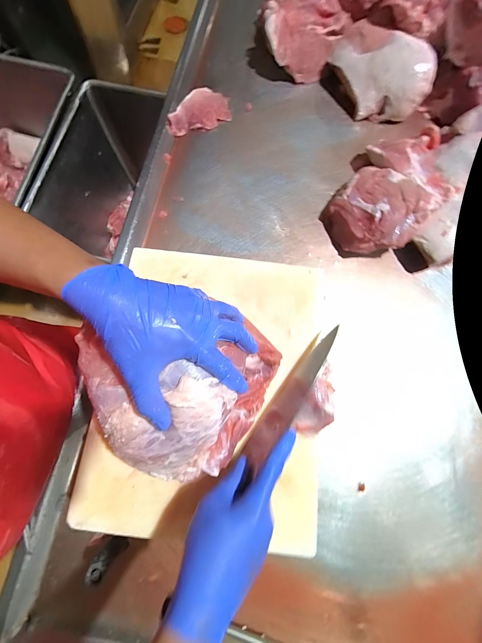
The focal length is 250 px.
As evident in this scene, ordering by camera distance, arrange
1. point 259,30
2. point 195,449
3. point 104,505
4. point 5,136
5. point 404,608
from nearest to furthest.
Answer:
1. point 195,449
2. point 104,505
3. point 404,608
4. point 259,30
5. point 5,136

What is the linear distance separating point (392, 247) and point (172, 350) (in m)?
0.498

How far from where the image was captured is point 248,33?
2.339 feet

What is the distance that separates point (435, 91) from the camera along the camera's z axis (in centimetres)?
61.7

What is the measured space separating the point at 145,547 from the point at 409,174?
82.6 centimetres

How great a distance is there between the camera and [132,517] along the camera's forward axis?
1.008 feet

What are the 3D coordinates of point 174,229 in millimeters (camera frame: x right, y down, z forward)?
(-147, -201, 559)

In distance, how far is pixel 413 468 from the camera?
472 mm

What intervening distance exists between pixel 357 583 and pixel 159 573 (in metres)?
0.325

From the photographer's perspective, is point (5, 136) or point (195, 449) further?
point (5, 136)

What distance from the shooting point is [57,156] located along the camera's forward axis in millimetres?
779

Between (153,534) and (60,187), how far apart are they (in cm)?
98.2

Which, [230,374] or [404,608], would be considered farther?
[404,608]

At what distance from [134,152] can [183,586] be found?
50.64 inches

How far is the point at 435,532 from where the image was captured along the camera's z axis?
43.8cm

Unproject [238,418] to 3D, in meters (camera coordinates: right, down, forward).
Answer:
(-0.003, 0.122, 0.318)

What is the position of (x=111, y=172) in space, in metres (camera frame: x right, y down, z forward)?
(-0.546, -0.625, 1.071)

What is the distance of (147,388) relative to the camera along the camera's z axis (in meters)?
0.226

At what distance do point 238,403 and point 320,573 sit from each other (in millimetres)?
358

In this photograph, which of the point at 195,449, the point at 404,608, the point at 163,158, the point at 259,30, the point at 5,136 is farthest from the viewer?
the point at 5,136

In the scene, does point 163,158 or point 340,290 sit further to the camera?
point 163,158

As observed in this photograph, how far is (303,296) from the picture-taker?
384 millimetres

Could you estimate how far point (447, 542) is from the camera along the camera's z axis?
0.435m
